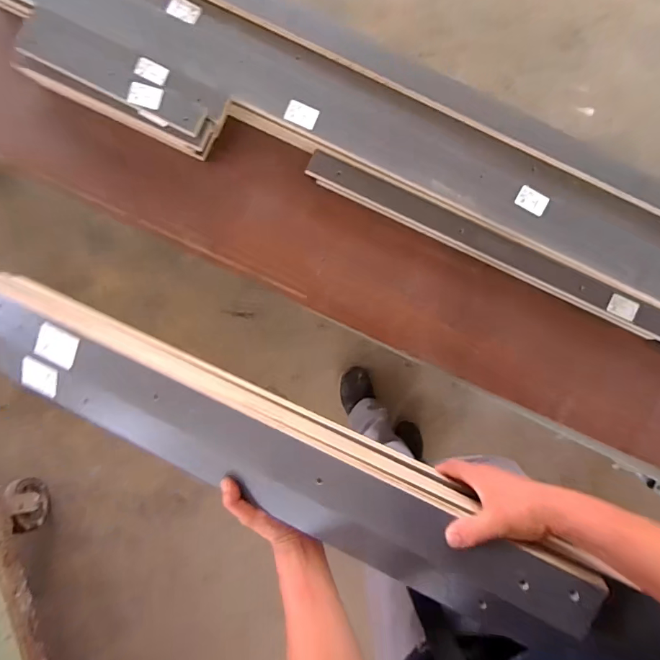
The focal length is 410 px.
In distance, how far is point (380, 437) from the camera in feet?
3.31

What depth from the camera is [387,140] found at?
82.1 centimetres

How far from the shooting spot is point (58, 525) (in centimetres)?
132.9

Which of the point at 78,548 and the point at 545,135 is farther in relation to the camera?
the point at 78,548

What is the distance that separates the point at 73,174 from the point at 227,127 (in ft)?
1.15

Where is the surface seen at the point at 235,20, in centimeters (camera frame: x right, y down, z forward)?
(-18.7, -61.7, 81.4)

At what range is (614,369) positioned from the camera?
88.2cm

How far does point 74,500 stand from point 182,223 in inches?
40.97

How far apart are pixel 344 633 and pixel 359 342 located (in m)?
0.85

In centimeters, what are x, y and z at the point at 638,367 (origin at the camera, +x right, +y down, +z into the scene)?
(64.2, 7.6, 88.4)

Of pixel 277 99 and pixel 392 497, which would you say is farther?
pixel 277 99

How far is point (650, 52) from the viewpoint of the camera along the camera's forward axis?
1.15 m

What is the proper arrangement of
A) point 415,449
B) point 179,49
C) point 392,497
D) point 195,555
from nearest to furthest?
point 392,497 → point 179,49 → point 415,449 → point 195,555

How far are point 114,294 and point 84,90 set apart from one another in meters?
0.56

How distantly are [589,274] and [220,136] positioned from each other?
821mm

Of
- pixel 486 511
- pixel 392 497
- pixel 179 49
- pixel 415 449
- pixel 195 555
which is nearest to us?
pixel 486 511

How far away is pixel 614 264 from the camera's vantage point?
0.86 metres

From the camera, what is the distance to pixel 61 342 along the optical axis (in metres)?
0.53

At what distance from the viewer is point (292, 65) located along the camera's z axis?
81.1 cm

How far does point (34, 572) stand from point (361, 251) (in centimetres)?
146.4

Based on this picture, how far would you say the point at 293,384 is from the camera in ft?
4.05

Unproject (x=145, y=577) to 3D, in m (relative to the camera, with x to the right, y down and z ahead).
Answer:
(-0.600, 0.805, 1.332)

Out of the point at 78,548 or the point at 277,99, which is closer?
the point at 277,99
